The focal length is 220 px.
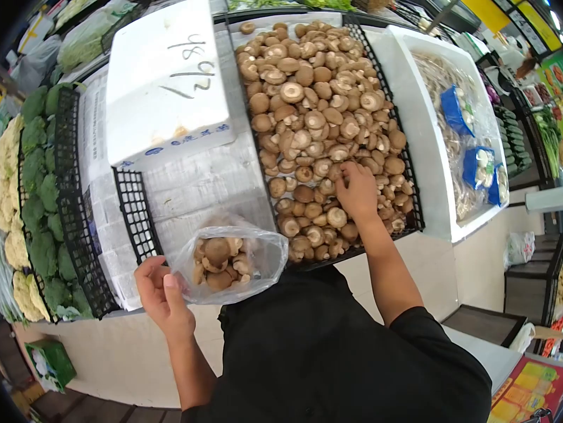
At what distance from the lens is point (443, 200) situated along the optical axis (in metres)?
0.43

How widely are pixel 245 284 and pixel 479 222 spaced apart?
659 millimetres

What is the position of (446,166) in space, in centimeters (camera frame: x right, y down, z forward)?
(38.9, -11.2, 39.8)

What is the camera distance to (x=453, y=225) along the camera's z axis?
413mm

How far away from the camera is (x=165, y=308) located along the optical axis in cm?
22.7

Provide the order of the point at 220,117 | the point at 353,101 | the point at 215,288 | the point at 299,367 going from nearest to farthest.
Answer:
the point at 299,367 → the point at 220,117 → the point at 215,288 → the point at 353,101

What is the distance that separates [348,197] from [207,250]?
11.64 inches

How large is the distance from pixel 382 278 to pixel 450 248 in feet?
6.07

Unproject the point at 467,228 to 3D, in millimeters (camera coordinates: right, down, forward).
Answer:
(498, 43, 424)

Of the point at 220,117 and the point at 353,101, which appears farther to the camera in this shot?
the point at 353,101

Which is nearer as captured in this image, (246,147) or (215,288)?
(215,288)

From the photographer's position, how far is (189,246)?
0.29 metres

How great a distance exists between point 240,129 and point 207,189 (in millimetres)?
171

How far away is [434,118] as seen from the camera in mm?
387

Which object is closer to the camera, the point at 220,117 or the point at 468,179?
the point at 220,117

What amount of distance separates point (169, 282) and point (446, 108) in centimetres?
69.3

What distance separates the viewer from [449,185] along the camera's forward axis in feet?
1.33

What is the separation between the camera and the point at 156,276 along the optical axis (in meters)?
0.24

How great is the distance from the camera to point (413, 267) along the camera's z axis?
1.41 m

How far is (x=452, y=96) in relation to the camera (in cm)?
39.2

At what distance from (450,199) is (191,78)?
62.7 centimetres

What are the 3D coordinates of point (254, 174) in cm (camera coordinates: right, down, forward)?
(-6.7, -9.2, 54.0)

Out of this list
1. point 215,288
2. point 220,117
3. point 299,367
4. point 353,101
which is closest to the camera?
point 299,367
